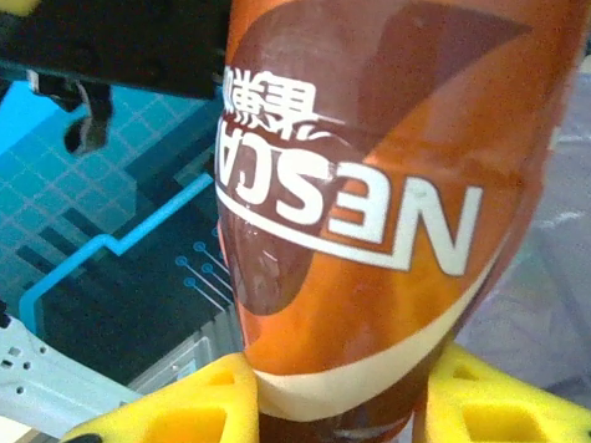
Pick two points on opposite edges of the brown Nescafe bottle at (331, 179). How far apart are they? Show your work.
Real span ≈ 5.1 cm
Opposite edges: (217, 166), (536, 204)
Apparent span = √((536 - 217)² + (204 - 166)²) = 321 px
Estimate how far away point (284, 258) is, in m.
0.071
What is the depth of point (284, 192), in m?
0.069
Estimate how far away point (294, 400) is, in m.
0.078
